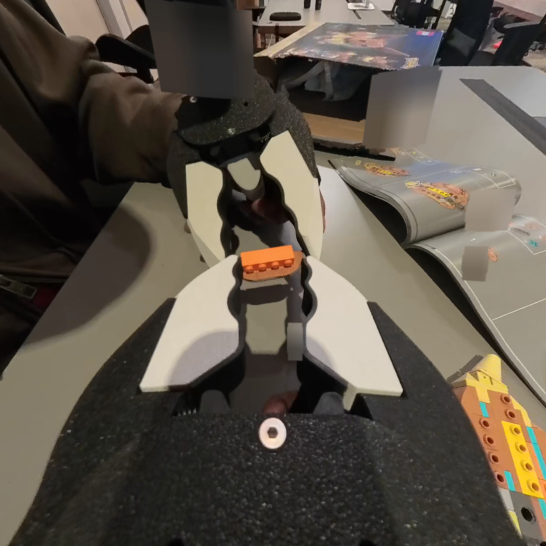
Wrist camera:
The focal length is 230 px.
What margin of depth does the surface at (x=42, y=204) have over the orange brick seen at (x=266, y=258)? Reply in plain English.

The front-to-back separation from the orange brick seen at (x=266, y=258) back to the surface at (x=42, y=204) is 9.2 centimetres.

The open instruction booklet seen at (x=443, y=206) — depth? Reply in plain English.

The camera sees the open instruction booklet seen at (x=443, y=206) at a depth of 22.1 centimetres.

Using depth, how far is the open instruction booklet seen at (x=443, y=206) from the orange brick seen at (x=266, y=258)? Reply in plain English.

Measured in 3D, the distance from the open instruction booklet seen at (x=443, y=206) to the orange brick seen at (x=266, y=258) is 19.5 centimetres.

Estimate the camera's range to the surface at (x=60, y=501). Reply in plain English.

The surface at (x=60, y=501) sits 4.3 centimetres from the camera.

Give me the depth of the surface at (x=323, y=95). Reply in plain English.

The depth of the surface at (x=323, y=95) is 45.5 centimetres.

